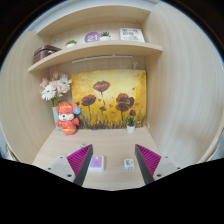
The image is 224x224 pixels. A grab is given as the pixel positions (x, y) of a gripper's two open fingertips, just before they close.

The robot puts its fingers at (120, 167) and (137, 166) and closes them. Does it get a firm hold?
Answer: Yes

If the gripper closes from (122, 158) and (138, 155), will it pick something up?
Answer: No

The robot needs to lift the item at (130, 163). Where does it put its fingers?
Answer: [[122, 165], [135, 164]]

